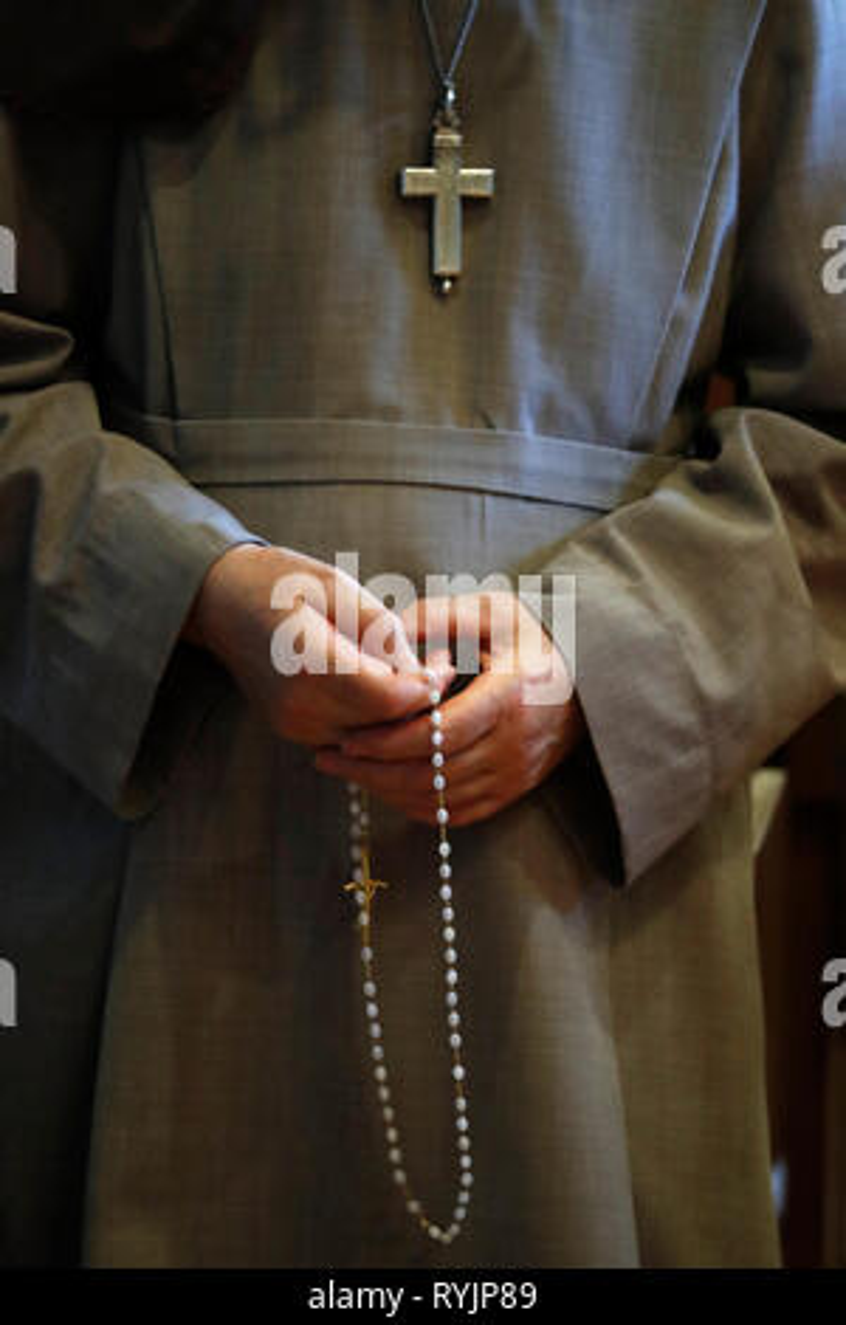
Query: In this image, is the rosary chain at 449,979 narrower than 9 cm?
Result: yes
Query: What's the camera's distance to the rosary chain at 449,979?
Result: about 116.3 cm
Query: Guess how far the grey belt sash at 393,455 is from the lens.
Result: about 121.7 cm
